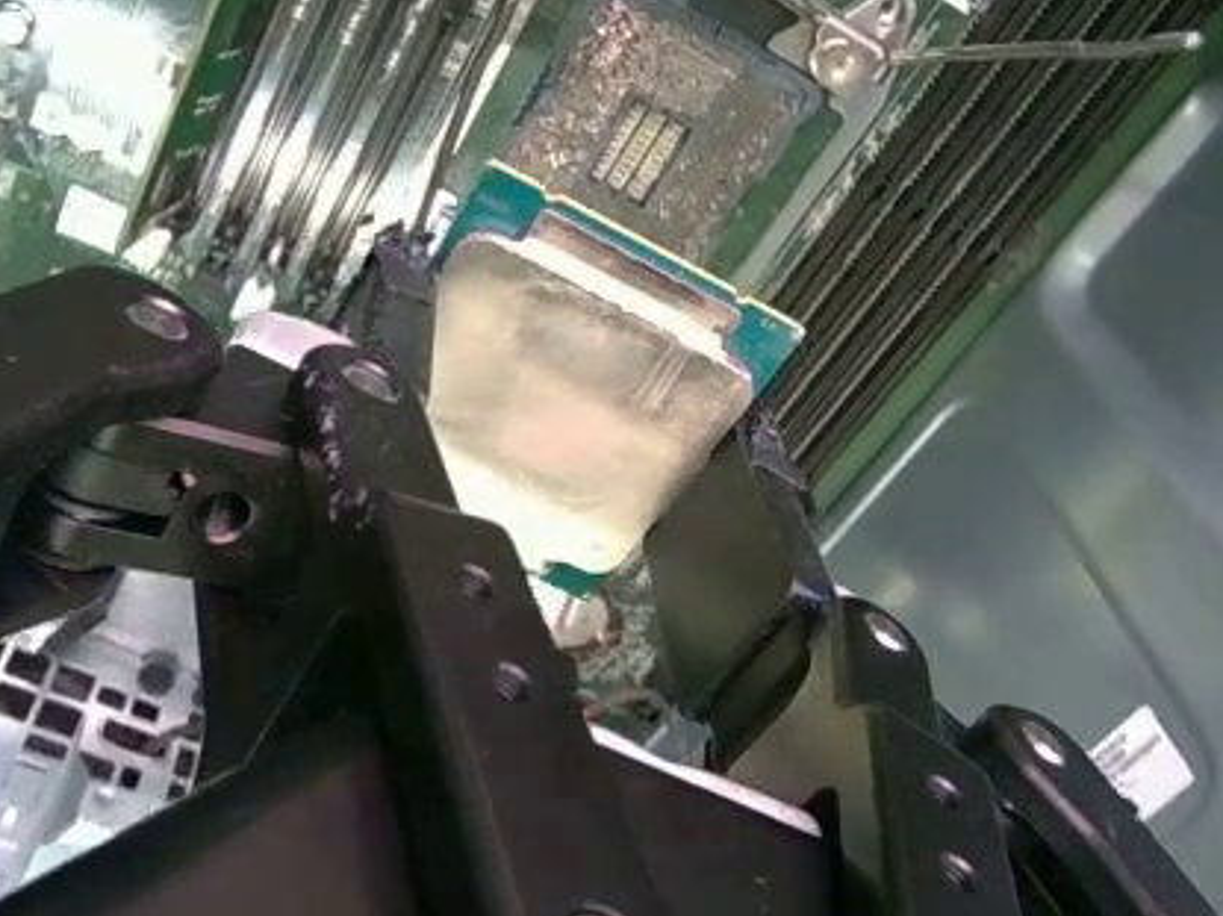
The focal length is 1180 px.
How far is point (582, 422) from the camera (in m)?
0.148
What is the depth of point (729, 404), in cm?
14.6
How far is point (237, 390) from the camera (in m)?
0.112
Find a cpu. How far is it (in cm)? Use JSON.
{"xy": [590, 387], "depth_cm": 14.5}
